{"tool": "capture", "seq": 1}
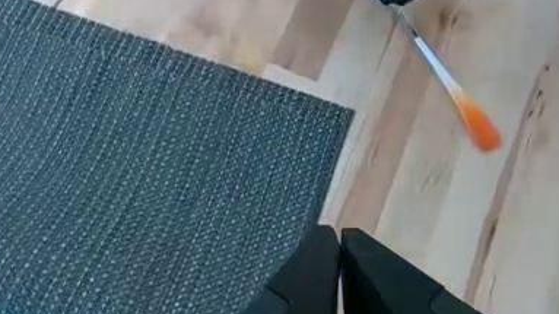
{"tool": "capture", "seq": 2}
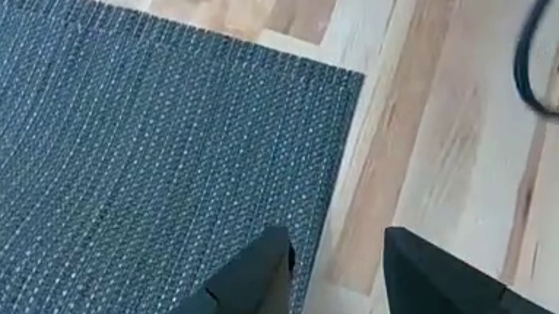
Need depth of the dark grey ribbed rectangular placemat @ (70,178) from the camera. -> The camera is separated from the dark grey ribbed rectangular placemat @ (70,178) by 30.8 cm.
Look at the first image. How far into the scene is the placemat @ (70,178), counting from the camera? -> Seen from the camera, the placemat @ (70,178) lies at a depth of 35.6 cm.
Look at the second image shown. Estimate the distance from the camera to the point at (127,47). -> The point at (127,47) appears at a camera distance of 34.7 cm.
